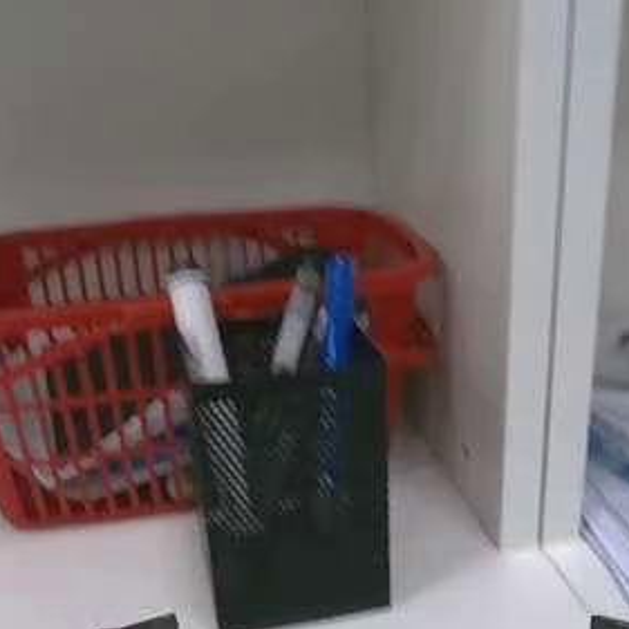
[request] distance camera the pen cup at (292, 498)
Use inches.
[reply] 12.8in
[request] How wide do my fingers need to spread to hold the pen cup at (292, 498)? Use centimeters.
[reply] 7.2cm
